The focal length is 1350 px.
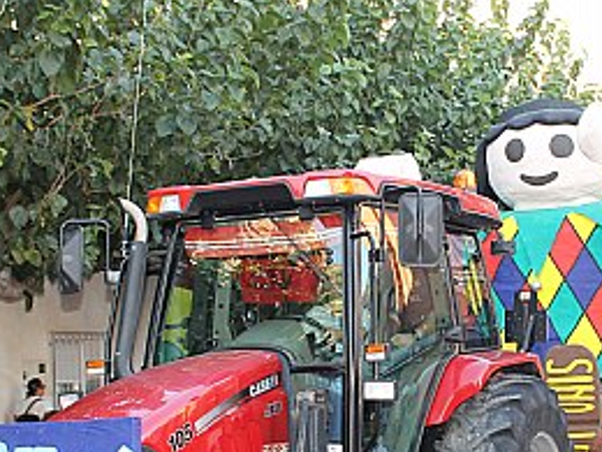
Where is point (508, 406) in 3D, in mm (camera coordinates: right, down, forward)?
(1079, 943, 6974)

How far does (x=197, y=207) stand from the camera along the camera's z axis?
6838mm

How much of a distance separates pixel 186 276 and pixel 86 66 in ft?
12.6

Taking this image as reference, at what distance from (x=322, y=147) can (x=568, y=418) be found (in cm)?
464

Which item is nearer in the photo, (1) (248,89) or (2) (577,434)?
(2) (577,434)

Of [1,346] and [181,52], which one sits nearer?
[181,52]

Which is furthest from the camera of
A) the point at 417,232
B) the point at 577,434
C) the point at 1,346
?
the point at 1,346

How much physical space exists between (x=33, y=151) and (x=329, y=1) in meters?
3.41

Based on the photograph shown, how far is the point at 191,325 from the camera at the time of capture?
6814 mm

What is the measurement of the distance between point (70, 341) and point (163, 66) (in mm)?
7236

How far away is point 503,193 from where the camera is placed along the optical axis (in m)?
10.3

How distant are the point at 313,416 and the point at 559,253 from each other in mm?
4443

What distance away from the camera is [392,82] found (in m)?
14.4

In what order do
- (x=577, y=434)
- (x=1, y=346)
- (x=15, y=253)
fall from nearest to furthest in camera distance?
(x=577, y=434)
(x=15, y=253)
(x=1, y=346)

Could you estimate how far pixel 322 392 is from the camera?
20.4 feet

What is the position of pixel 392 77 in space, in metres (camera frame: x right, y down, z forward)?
(0.98, -1.58, 14.52)

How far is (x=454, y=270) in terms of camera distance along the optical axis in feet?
24.6

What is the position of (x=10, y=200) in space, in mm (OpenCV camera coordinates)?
(-2329, -198, 11261)

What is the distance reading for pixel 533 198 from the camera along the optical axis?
1015 cm

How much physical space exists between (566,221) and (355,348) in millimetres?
4114

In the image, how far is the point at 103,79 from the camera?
33.9 feet

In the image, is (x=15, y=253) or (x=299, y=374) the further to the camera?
(x=15, y=253)

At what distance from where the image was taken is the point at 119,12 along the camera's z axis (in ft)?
36.3
